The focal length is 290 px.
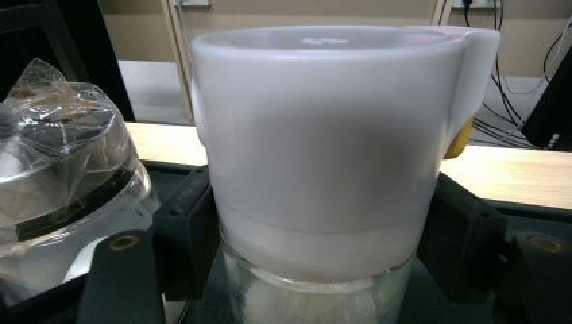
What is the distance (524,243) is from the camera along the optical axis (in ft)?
0.200

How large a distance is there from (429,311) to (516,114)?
1.660m

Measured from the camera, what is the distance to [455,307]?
0.146 m

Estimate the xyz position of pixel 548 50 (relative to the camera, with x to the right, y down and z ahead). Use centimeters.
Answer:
(108.2, -45.9, 120.1)

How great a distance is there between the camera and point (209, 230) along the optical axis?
0.253 ft

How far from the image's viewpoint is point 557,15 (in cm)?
113.0

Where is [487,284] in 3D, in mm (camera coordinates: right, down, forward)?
(49, 30, 71)

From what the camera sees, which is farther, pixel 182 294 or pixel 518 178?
pixel 518 178

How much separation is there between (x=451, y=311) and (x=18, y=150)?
18.5 centimetres

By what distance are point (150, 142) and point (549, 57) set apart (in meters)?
1.571

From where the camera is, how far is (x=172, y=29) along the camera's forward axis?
138.3 centimetres

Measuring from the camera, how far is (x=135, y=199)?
0.342ft

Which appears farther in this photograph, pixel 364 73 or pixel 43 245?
pixel 43 245

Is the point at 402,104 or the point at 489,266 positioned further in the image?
the point at 489,266

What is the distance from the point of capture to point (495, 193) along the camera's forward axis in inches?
9.31

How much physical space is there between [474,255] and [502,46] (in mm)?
1530

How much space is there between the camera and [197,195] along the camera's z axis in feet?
0.235

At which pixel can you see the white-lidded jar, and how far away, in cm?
[317, 176], 4.3 cm
